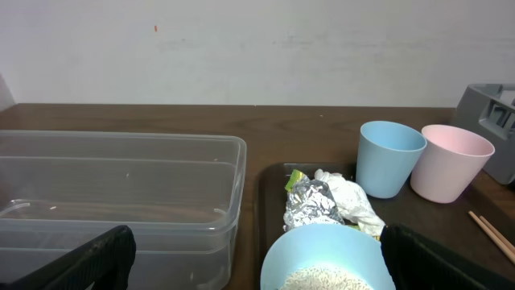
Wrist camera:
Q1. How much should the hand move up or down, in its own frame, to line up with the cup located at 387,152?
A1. 2.6 in down

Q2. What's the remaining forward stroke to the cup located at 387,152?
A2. roughly 7.6 in

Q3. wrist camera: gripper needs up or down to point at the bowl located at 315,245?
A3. down

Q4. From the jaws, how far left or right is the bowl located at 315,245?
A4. 2.1 in to the right

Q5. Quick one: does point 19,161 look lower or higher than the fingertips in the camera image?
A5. higher

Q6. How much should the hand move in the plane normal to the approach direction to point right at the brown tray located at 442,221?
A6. 8.8 in to the right, then 5.9 in down

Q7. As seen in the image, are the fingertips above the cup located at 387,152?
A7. no

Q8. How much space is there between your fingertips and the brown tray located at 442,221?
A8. roughly 12.6 in

